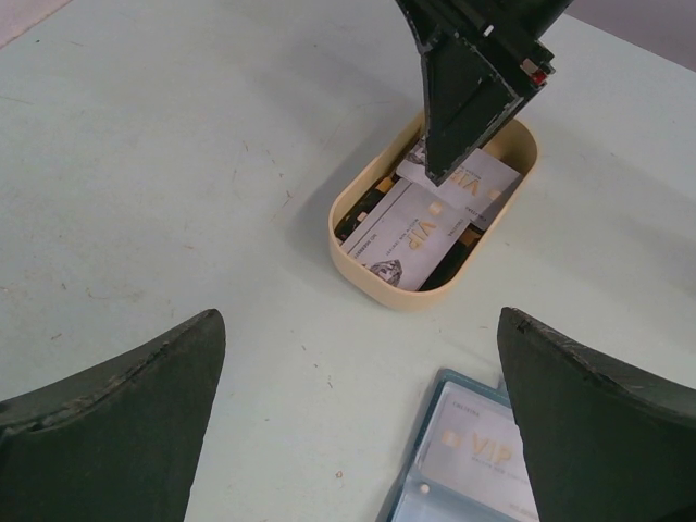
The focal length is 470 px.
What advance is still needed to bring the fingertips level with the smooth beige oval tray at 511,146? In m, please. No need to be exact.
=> The smooth beige oval tray at 511,146: 0.25m.
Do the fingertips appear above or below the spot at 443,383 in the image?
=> The fingertips appear above the spot at 443,383 in the image.
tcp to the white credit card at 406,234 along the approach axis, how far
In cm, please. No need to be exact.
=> Around 16cm forward.
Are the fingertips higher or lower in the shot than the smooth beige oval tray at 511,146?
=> The fingertips are lower in the shot.
